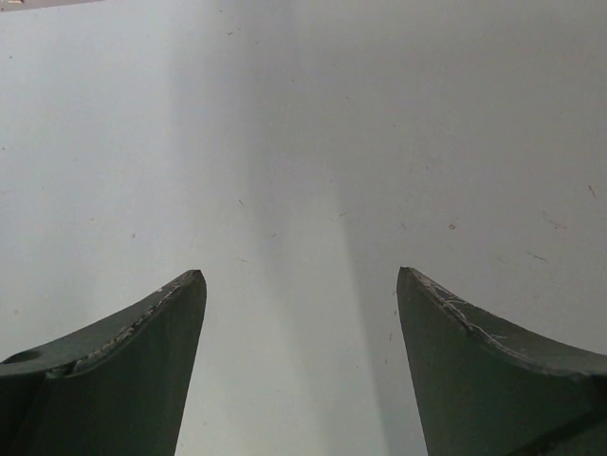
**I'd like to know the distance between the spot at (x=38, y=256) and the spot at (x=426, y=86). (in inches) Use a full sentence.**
The distance separating the spot at (x=38, y=256) and the spot at (x=426, y=86) is roughly 12.1in.

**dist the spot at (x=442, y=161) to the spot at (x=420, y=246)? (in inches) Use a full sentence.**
The 3D distance between the spot at (x=442, y=161) and the spot at (x=420, y=246) comes to 2.7in.

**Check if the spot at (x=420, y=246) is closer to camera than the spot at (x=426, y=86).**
yes

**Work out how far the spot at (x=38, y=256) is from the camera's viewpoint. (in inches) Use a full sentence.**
The camera is separated from the spot at (x=38, y=256) by 10.9in.

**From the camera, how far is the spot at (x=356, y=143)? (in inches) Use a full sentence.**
The spot at (x=356, y=143) sits 11.8in from the camera.

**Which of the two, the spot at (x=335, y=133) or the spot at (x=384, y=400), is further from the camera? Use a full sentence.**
Of the spot at (x=335, y=133) and the spot at (x=384, y=400), the camera is farther from the spot at (x=335, y=133).

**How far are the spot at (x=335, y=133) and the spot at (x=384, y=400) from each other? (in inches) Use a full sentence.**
Taking depth into account, the spot at (x=335, y=133) and the spot at (x=384, y=400) are 7.3in apart.

